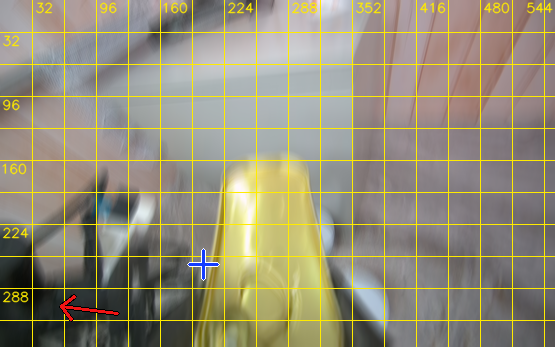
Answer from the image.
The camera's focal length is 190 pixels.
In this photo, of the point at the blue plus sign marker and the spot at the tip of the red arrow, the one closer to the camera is the spot at the tip of the red arrow.
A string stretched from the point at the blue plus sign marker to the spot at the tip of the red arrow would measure 0.296 m.
